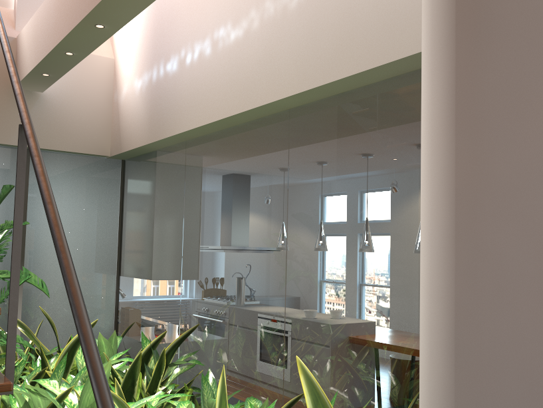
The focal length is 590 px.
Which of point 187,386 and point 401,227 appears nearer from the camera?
point 401,227

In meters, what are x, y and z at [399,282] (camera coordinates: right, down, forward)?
(0.52, 0.32, 2.37)

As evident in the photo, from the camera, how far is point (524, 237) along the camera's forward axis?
919mm

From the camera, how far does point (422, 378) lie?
3.47ft

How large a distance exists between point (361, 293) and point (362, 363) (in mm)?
299

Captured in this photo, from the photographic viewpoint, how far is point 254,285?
3.24 metres

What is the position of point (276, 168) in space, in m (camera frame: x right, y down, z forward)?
(0.03, -0.19, 3.14)

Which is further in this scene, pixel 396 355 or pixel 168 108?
pixel 168 108

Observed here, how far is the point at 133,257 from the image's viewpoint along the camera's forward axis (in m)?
4.71

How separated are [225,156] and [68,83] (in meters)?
1.87

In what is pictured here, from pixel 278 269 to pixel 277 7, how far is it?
4.37ft

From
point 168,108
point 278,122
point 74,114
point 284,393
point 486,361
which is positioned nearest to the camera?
point 486,361

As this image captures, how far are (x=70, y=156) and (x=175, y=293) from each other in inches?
61.7

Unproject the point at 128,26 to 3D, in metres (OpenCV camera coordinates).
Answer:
(-1.14, -1.41, 4.72)

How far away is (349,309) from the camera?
2600 millimetres

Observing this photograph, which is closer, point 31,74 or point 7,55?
point 7,55

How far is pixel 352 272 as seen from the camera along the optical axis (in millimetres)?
2601

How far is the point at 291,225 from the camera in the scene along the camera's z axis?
118 inches

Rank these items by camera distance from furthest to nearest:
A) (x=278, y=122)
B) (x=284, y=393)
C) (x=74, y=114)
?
(x=74, y=114)
(x=278, y=122)
(x=284, y=393)

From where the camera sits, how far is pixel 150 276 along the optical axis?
441 centimetres

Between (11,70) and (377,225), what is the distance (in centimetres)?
150

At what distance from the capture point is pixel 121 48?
4829mm

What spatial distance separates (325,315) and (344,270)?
0.25m
